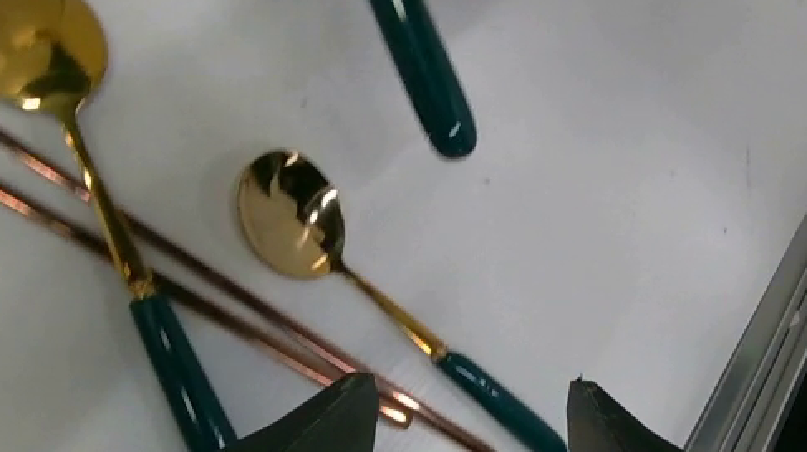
Question: After a left-right mirror of this image, would the teal handle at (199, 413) sit in the left or right half?
Answer: Right.

Question: Someone directly in front of the camera, looking back at it, wants to face the teal handle. Should they turn left or right?
Answer: Right.

